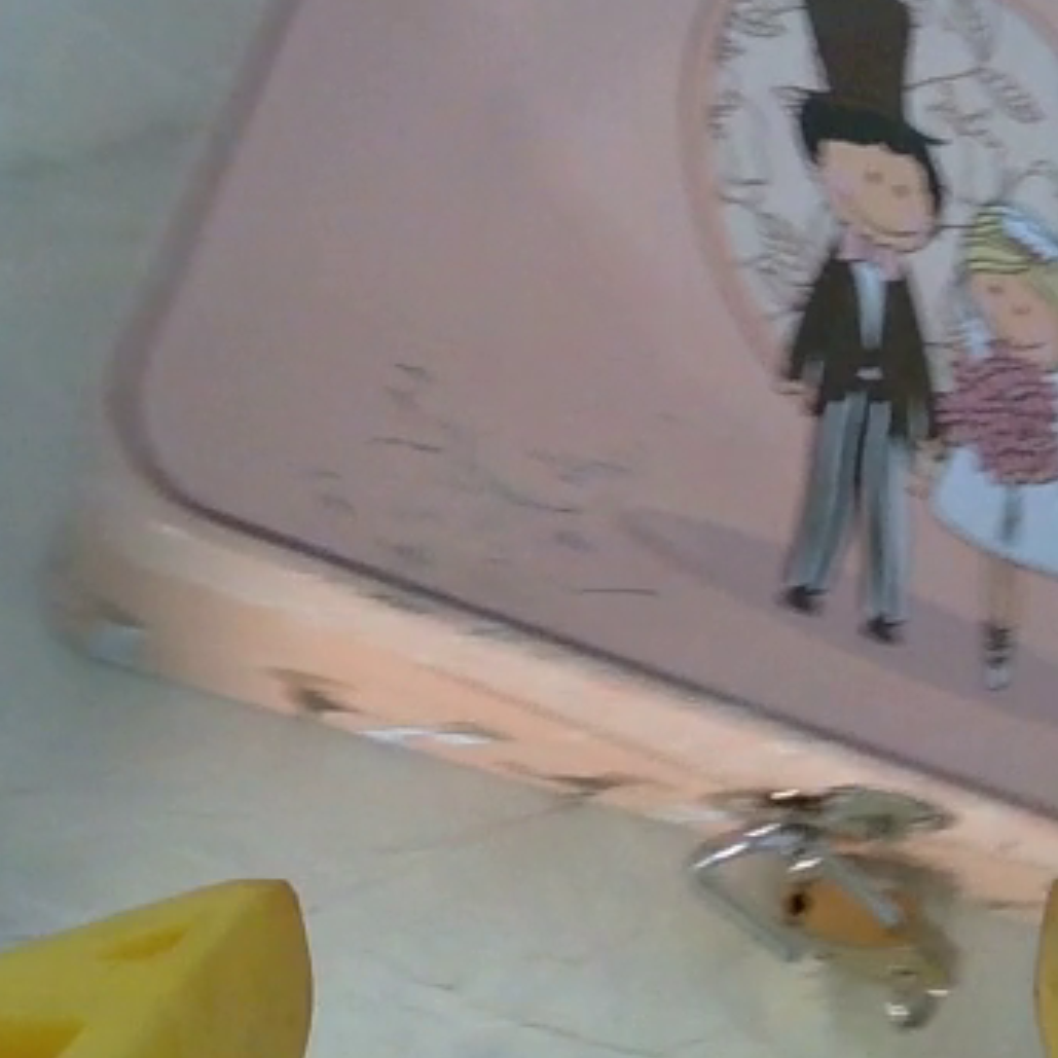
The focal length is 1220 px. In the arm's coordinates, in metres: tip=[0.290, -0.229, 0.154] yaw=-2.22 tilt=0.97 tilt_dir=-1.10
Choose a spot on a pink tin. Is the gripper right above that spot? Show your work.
Pink tin: pixel (621, 331)
Spot straight below the gripper: (228, 964)
Gap right in the image ≈ 0.021 m
Gap up in the image ≈ 0.081 m
Image right, in the arm's axes = (cos(yaw), sin(yaw)) = (cos(-2.22), sin(-2.22)) = (-0.605, -0.797)
Image up, in the arm's axes = (-sin(yaw), cos(yaw)) = (0.797, -0.605)
Move = gap right × image right + gap up × image up = 0.021 × (-0.605, -0.797) + 0.081 × (0.797, -0.605) = (0.052, -0.066) m
Target = tip + move = (0.290, -0.229) + (0.052, -0.066) = (0.342, -0.295) m
Distance to move = √(0.052² + (-0.066)²) = 0.084 m
Lined up (within 0.02 m)? 0.084 ≥ 0.02, so no
